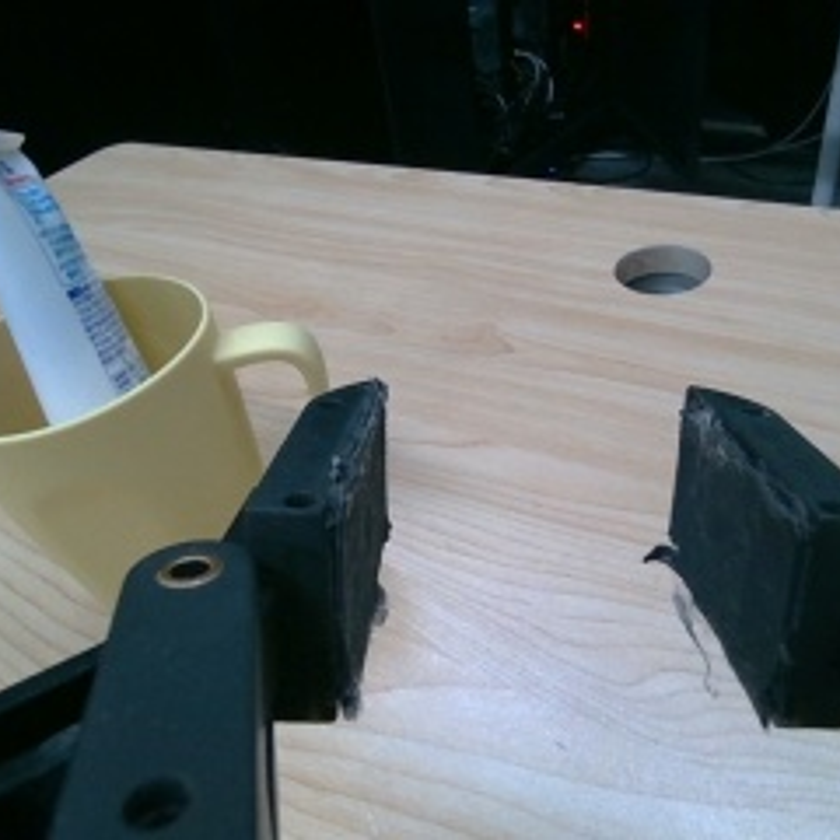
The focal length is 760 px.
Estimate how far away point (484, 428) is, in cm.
32.7
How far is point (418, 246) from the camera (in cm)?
45.8
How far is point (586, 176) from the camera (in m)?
1.894
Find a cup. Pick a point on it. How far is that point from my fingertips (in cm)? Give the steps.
Where the fingertips would meet: pixel (531, 464), depth ≈ 11.2 cm
Cup: pixel (120, 481), depth ≈ 22.1 cm
Ahead = object depth - fingertip depth = 22.1 - 11.2 = 10.9 cm
Right of the fingertips ≈ -11.1 cm
Down from the fingertips ≈ 1.1 cm
Straight-line distance = √(ahead² + right² + down²) = √(10.9² + (-11.1)² + 1.1²) = 15.6 cm
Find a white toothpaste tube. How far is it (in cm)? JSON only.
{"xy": [82, 362], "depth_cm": 22.7}
